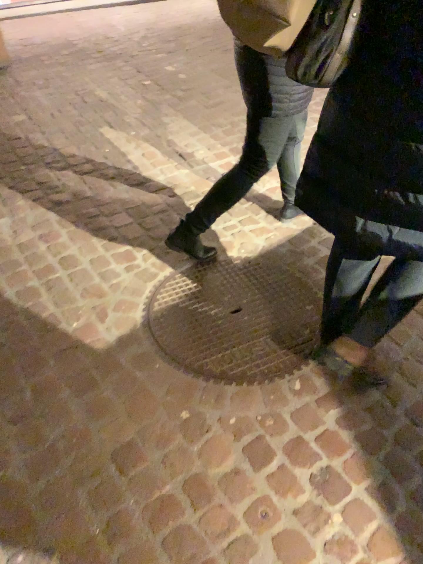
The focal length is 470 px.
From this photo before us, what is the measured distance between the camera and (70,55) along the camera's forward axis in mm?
4074

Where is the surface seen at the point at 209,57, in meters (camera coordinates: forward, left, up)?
(4.31, 0.01, 2.00)

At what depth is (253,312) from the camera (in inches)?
73.1

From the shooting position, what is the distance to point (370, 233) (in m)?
1.17

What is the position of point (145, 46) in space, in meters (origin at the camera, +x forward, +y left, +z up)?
(4.39, 0.61, 2.15)

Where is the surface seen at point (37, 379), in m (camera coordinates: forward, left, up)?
(1.57, 0.58, -0.34)

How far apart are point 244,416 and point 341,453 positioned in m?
0.31

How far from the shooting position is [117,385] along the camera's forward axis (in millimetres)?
1565

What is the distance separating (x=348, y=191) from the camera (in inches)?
44.8

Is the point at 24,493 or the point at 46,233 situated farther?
the point at 46,233

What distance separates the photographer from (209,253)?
215 centimetres

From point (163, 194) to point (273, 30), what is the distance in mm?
1744

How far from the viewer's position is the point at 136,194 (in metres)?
2.53

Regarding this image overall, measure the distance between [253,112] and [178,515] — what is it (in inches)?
50.9

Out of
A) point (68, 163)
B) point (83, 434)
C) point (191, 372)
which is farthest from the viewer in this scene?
point (68, 163)

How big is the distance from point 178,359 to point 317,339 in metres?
0.52

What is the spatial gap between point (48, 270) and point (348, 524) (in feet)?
4.81

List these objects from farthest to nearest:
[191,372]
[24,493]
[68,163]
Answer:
[68,163] > [191,372] > [24,493]

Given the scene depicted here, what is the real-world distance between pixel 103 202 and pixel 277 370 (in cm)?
133

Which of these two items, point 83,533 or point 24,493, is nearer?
point 83,533

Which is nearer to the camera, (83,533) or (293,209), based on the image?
(83,533)

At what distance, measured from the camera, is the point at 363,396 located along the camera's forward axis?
156 centimetres

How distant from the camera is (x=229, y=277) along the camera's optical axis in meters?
2.02
